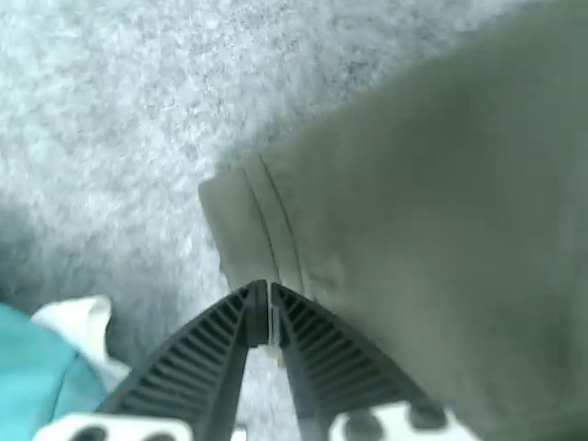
Q: Tell me how far into the scene the olive shirt seen at (413, 211) sits, measured from the camera. Answer in a sentence.
A: Seen from the camera, the olive shirt seen at (413, 211) lies at a depth of 6.0 inches.
Q: Checking: how far is the teal cloth seen at (37, 386) from my camera right now? Answer in a sentence.
A: The camera depth at the teal cloth seen at (37, 386) is 5.6 inches.
Q: Are the camera and the point at (252, 191) more than 8 inches apart? Write 1 for yes and 0 for no.
A: 0
Q: Straight-line distance, the olive shirt seen at (413, 211) to the teal cloth seen at (37, 386)? Answer in a sentence.
A: The segment joining the olive shirt seen at (413, 211) and the teal cloth seen at (37, 386) has a length of 5.7 inches.
Q: I'd like the distance from the camera to the point at (364, 81). Answer in a sentence.
A: The point at (364, 81) has a depth from the camera of 6.4 inches.
